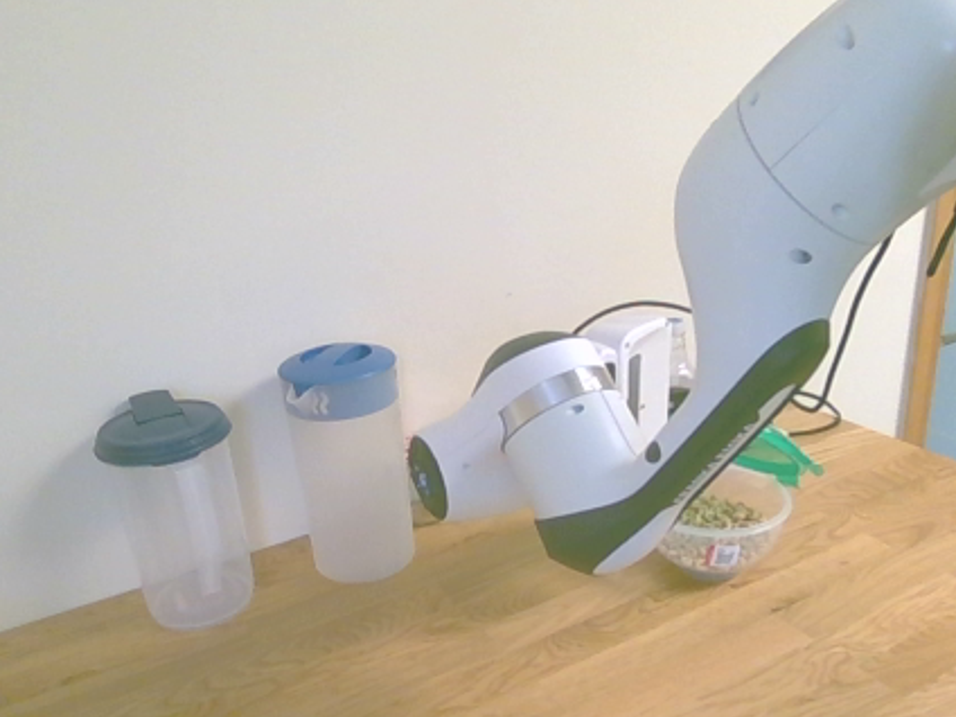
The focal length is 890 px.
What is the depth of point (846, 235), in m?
0.45
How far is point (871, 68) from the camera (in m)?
0.40
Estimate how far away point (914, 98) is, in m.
0.39
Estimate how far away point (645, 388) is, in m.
0.79
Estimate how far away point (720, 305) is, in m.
0.49
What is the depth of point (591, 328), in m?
0.78
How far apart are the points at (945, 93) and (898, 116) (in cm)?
2.0
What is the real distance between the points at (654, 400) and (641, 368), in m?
0.04
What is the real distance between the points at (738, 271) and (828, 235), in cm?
4.8
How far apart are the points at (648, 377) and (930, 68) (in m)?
0.42
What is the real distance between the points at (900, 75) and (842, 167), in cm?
4.5
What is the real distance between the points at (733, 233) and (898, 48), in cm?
11.1
